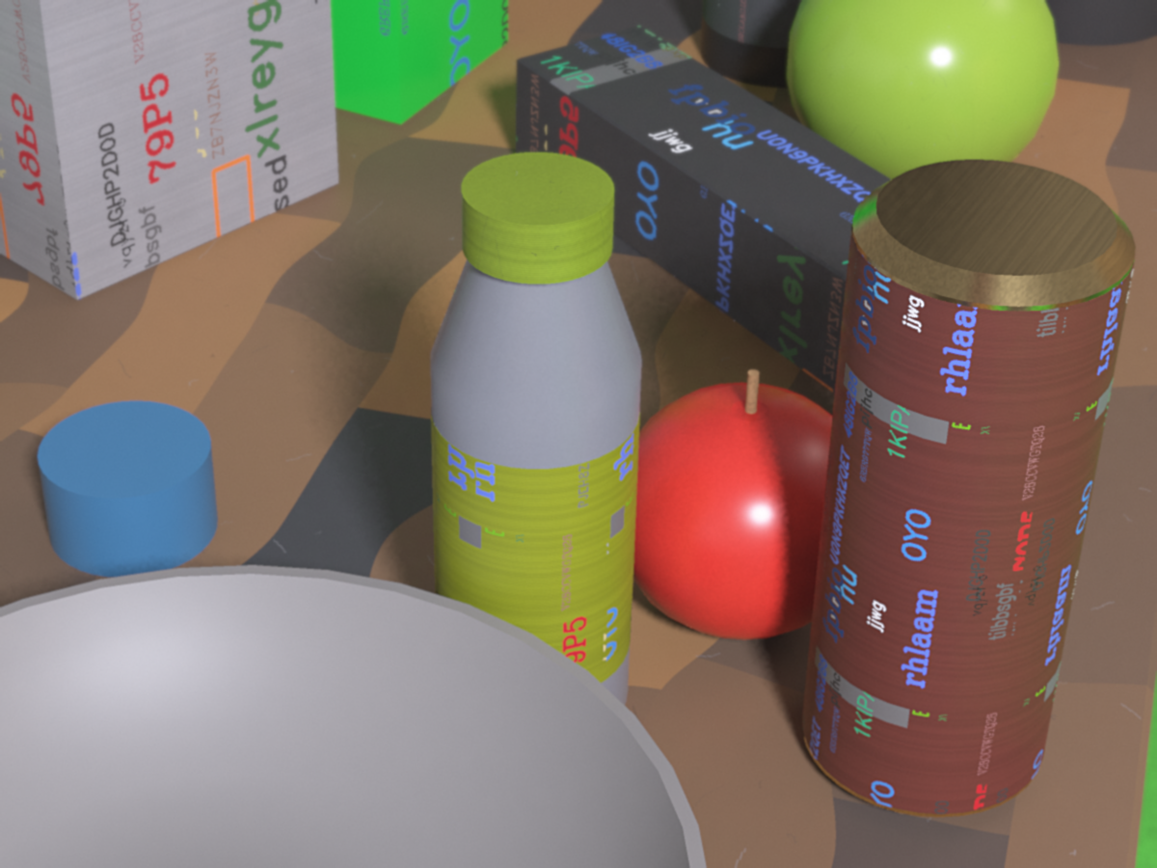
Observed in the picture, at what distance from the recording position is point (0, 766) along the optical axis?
1.509 ft

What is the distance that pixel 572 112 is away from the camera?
2.238ft

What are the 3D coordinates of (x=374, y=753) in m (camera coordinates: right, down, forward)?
(-0.043, 0.067, 0.470)

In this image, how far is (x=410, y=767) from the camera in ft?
1.53

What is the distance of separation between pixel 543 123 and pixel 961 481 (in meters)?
0.30

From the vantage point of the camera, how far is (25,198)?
64.2 cm

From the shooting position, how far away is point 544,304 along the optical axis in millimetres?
437

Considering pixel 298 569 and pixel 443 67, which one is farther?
pixel 443 67

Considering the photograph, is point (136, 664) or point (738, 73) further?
point (738, 73)

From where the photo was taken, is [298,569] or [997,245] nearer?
[997,245]

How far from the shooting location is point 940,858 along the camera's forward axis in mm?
470

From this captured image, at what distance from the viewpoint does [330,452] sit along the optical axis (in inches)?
23.09

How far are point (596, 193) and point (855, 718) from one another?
12.3 cm

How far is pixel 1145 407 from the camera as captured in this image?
2.007ft

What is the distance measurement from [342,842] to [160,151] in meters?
0.26

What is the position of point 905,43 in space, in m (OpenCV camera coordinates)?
(0.096, -0.115, 0.659)

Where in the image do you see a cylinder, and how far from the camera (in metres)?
[128,488], 0.532 metres

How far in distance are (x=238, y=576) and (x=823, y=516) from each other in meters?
0.12
